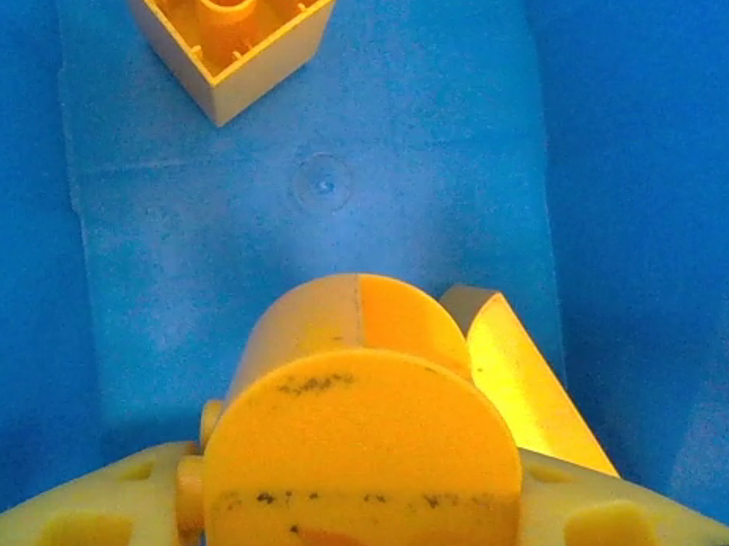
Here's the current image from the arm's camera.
Depth of the flame-printed yellow brick at (355, 396) from the viewer? -> 0.068m
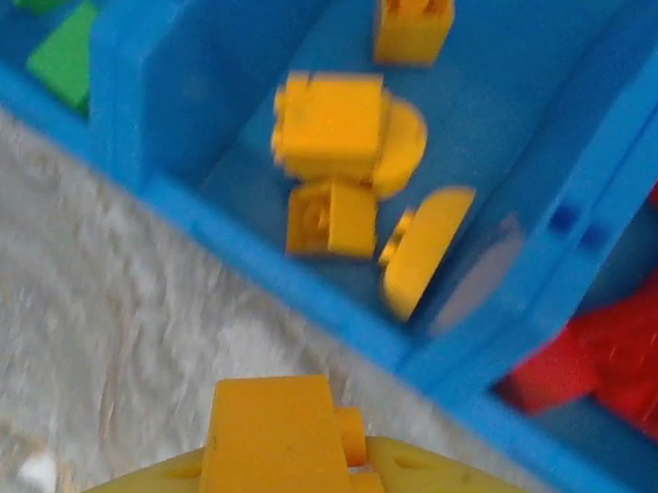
Depth of the yellow-orange brick at (272, 477) from the viewer? -> 0.069m
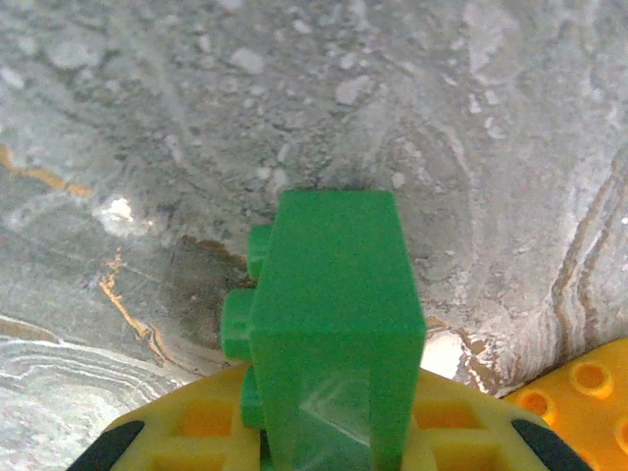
Depth of the orange brick at (589, 384) from the viewer? -> 0.101m
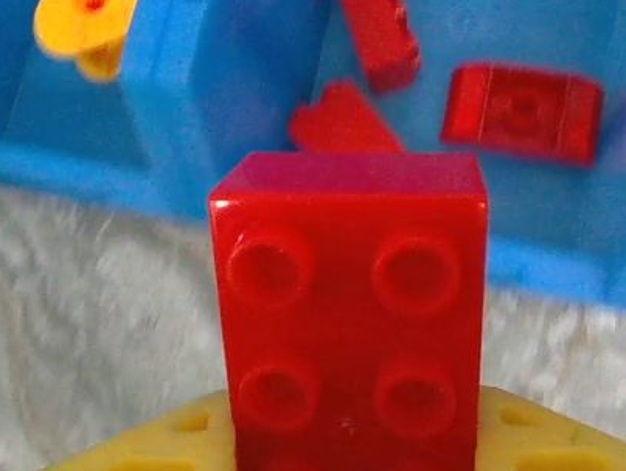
Depth of the red brick at (353, 366) from the viewer? -> 0.069m
